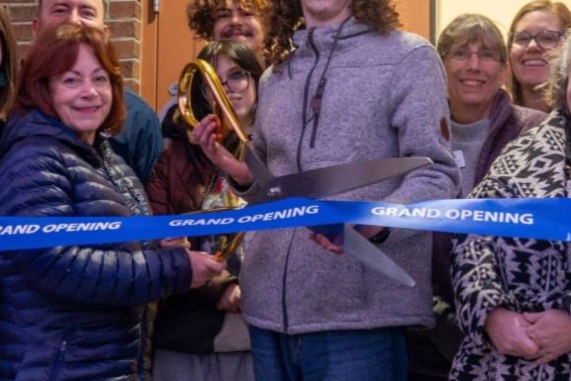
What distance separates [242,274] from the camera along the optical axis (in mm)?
3489

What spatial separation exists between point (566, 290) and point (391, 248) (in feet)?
1.67

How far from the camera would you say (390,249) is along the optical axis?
3264mm

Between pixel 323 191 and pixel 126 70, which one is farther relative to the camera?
pixel 126 70

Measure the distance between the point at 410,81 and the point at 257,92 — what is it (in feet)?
2.37

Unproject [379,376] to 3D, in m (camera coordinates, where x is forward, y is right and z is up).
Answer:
(3.18, 0.26, -0.51)

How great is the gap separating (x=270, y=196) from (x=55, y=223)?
22.8 inches

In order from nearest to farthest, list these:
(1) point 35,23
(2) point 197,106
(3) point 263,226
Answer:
(3) point 263,226, (2) point 197,106, (1) point 35,23

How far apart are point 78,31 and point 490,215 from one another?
1418mm

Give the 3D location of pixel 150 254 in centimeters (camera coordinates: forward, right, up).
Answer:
(344, -39, -19)

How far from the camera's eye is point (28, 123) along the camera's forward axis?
135 inches

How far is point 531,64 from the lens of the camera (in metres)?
4.27

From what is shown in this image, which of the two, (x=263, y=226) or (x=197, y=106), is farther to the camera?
(x=197, y=106)

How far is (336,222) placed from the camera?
3.02 metres

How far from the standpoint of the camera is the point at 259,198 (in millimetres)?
3194

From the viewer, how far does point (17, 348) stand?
331 centimetres

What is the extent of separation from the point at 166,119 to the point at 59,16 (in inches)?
23.5

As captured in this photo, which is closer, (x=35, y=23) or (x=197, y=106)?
(x=197, y=106)

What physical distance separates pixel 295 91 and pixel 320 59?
121mm

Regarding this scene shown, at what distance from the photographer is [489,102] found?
13.3 feet

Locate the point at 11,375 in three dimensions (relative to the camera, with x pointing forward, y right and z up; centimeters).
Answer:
(330, -77, -52)

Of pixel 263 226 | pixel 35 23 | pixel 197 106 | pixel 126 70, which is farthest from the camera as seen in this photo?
pixel 126 70

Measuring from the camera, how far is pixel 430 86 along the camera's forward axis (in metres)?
3.33
